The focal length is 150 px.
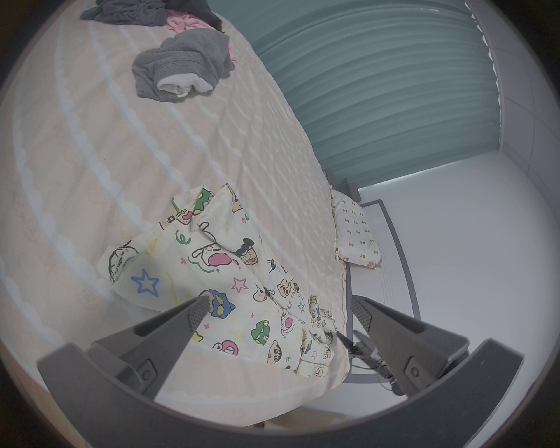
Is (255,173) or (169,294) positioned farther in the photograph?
(255,173)

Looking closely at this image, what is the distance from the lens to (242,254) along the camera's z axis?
0.20 meters

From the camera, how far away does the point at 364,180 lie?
158.3 centimetres

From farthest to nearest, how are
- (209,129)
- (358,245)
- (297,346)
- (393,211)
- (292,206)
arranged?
(393,211)
(358,245)
(292,206)
(297,346)
(209,129)

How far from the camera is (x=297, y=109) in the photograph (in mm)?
1157

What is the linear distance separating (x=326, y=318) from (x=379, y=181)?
1.70 metres

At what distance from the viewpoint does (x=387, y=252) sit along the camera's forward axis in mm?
999

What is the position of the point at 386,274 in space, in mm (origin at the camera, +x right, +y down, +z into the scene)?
(761, 356, 896)

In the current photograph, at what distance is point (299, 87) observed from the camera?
1007 mm

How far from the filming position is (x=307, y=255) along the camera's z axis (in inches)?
19.19

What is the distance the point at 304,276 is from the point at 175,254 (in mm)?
362

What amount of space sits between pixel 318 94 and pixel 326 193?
0.88 meters

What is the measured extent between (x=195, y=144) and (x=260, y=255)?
0.676ft

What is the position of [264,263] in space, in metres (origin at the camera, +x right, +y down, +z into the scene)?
(-0.023, 0.063, 0.236)

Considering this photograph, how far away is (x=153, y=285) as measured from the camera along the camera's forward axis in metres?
0.11

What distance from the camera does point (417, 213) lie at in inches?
41.39

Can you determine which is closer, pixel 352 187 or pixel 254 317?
pixel 254 317

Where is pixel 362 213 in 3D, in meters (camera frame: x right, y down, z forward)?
(0.769, -0.101, 1.270)

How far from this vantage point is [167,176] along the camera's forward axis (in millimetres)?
165

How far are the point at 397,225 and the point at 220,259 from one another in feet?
4.67

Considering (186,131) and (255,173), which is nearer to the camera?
(186,131)

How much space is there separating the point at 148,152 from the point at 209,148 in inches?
4.25

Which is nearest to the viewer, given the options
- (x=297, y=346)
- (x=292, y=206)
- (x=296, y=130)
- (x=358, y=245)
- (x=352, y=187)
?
(x=297, y=346)
